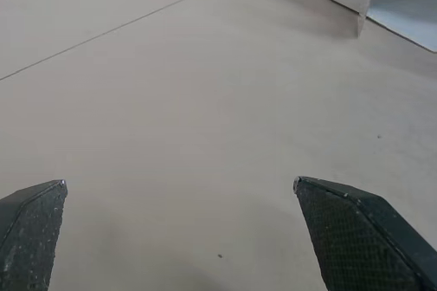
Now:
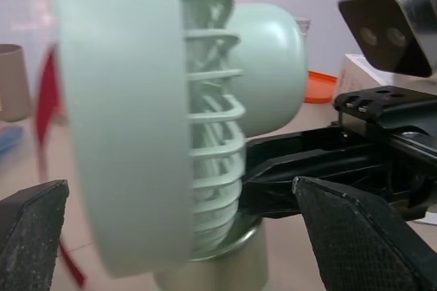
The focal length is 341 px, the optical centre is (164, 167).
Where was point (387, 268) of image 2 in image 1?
on the gripper
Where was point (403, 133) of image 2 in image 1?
out of view
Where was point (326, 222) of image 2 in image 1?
on the gripper
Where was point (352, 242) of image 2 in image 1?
on the gripper
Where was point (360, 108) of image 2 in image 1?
out of view
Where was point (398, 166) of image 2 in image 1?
out of view
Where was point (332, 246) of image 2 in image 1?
on the gripper
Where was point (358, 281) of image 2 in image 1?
on the gripper
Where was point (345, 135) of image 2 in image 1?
out of view
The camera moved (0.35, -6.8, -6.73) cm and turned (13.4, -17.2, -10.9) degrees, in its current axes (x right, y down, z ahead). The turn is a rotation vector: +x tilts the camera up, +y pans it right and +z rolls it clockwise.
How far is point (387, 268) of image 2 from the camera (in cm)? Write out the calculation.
In image 1: it moves with the camera, so can't triangulate
Estimated depth ≈ 6.3 cm
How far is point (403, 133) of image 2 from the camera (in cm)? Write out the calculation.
In image 1: out of view, so can't triangulate
Estimated depth ≈ 13.5 cm
